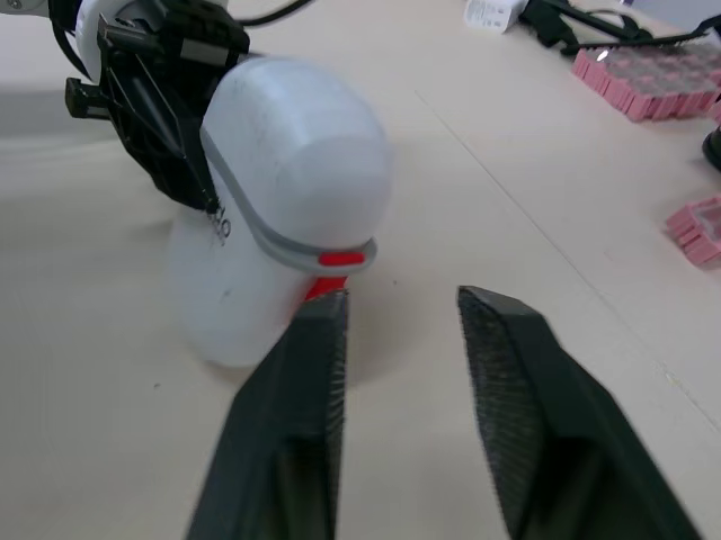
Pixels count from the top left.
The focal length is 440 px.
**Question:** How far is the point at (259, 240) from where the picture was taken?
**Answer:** 11.9 centimeters.

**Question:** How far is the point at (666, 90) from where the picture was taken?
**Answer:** 36.0 centimeters.

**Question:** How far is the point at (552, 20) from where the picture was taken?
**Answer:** 43.3 centimeters.

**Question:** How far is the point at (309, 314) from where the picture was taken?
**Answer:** 7.7 centimeters.

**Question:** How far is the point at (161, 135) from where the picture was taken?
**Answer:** 13.9 centimeters.

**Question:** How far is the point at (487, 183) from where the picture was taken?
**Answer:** 28.2 centimeters.

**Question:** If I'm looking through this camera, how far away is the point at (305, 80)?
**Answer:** Looks like 12.0 centimeters.

